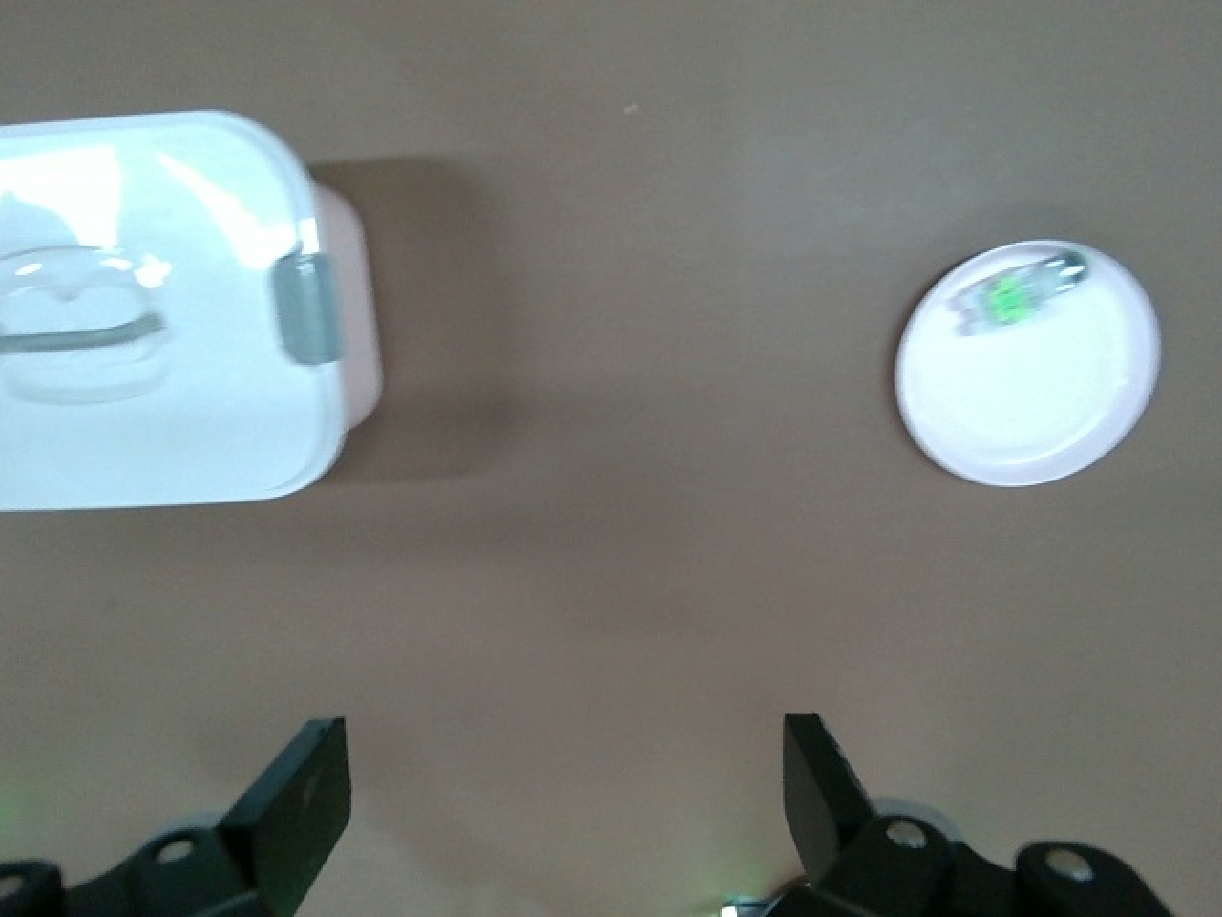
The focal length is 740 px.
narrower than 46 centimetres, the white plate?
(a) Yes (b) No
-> (a)
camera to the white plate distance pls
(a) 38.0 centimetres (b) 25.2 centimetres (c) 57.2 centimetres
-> (c)
